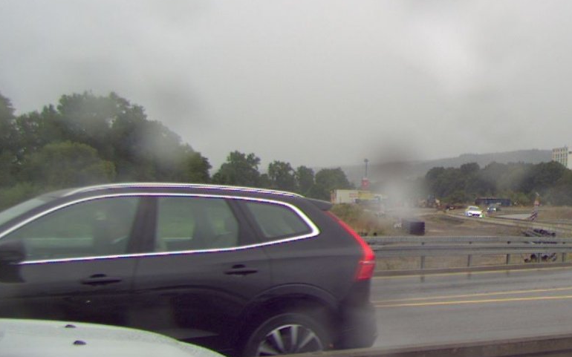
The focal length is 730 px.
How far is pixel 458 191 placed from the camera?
6.11m

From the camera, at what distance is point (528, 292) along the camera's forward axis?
12937 mm

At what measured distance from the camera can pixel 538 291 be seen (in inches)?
519

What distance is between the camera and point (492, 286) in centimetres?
1394

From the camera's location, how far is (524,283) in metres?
14.5

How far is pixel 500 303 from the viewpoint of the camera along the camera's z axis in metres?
11.5

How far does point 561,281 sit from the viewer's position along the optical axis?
1502 centimetres
